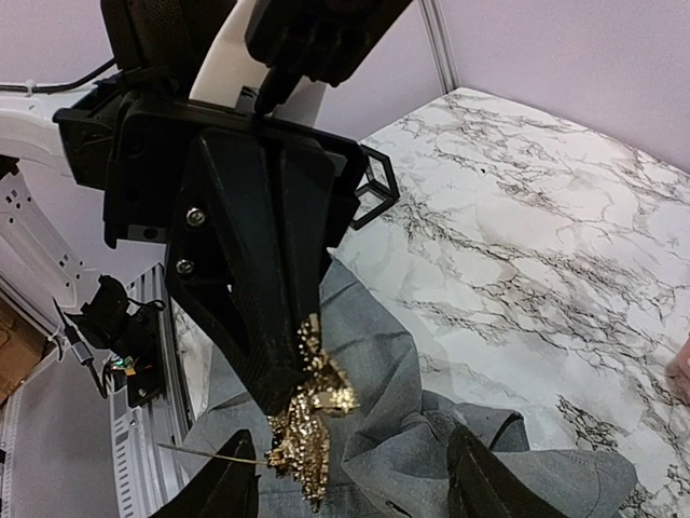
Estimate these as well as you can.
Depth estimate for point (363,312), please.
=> 13.0 inches
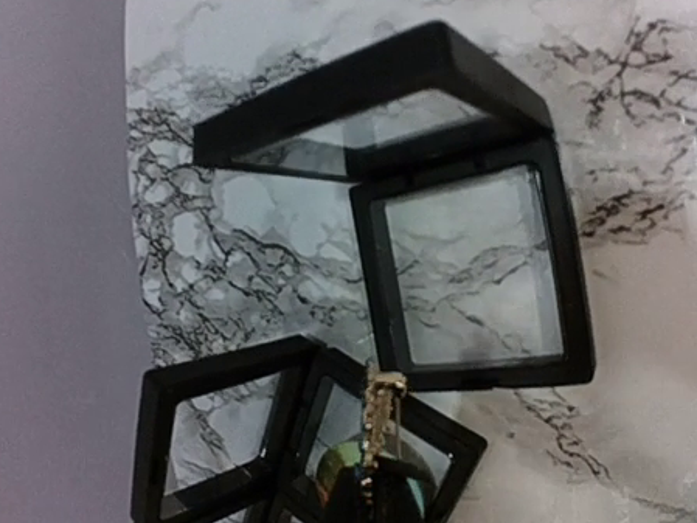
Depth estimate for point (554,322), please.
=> 5.7 inches
